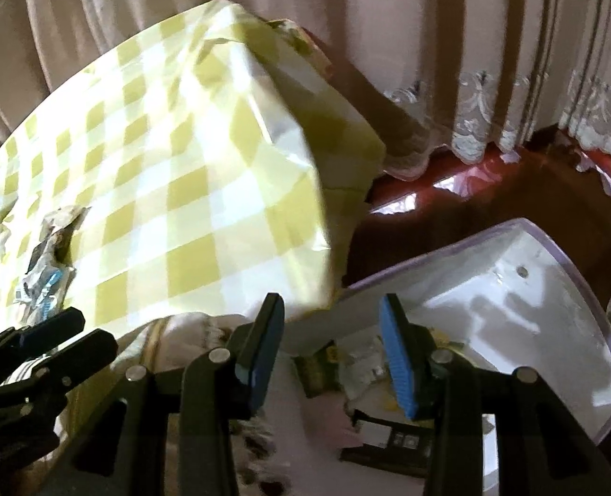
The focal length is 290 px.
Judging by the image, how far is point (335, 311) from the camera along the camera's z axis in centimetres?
26.1

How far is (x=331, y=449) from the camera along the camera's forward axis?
0.824 feet

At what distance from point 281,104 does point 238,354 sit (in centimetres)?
24.3

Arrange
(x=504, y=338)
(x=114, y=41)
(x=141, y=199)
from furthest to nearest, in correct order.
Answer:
1. (x=114, y=41)
2. (x=141, y=199)
3. (x=504, y=338)

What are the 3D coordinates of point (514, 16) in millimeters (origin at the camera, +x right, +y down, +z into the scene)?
(557, -628, 439)

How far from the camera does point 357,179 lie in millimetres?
450

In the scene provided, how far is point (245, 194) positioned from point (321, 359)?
189mm

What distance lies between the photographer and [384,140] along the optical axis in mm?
784

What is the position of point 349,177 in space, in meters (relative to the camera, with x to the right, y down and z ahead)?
(0.068, -0.109, 0.437)

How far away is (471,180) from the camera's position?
105.0 cm

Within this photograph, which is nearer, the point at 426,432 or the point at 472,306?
the point at 426,432

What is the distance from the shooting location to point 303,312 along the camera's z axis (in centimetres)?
21.9

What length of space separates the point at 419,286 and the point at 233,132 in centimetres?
25.8

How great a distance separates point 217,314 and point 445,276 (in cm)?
23.0

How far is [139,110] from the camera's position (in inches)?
17.46

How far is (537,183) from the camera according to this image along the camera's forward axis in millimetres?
948

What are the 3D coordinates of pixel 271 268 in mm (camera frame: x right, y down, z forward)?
(-28, 17, 241)

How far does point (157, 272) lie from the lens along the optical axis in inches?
10.43

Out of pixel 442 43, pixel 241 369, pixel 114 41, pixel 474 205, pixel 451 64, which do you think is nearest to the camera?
pixel 241 369

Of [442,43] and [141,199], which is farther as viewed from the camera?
[442,43]

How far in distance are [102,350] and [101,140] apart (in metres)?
0.514

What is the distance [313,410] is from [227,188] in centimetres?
25.5
